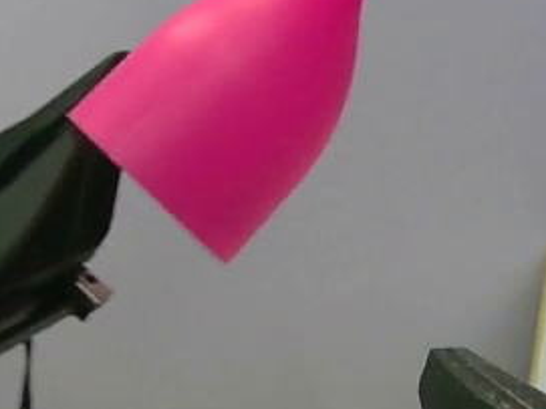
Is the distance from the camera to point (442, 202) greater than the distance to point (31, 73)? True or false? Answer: true
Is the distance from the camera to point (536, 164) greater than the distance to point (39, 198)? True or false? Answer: true
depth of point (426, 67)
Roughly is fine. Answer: 79 cm
